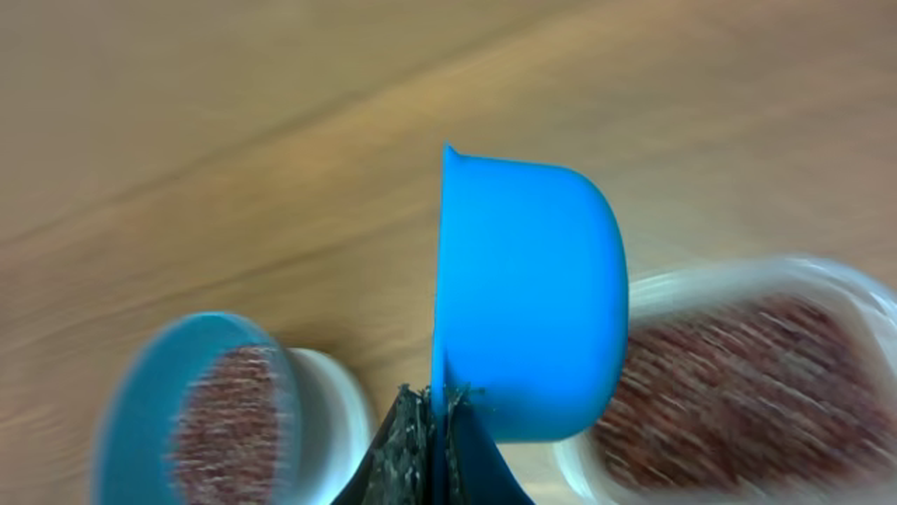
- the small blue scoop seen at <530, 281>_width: 4.2 cm
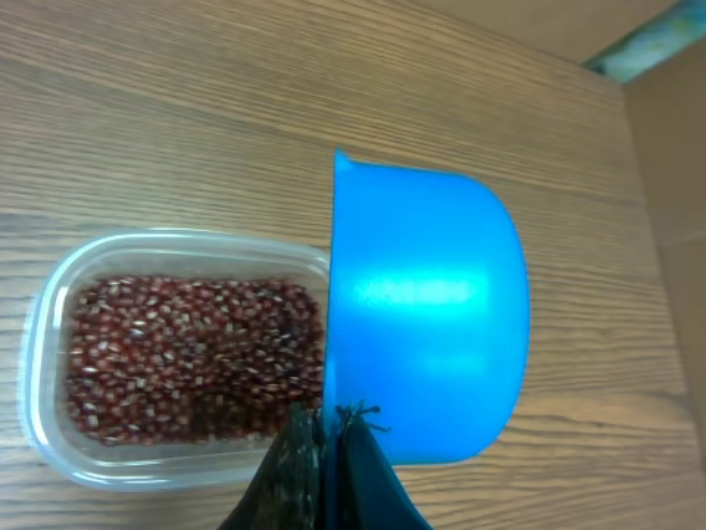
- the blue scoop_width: 4.3 cm
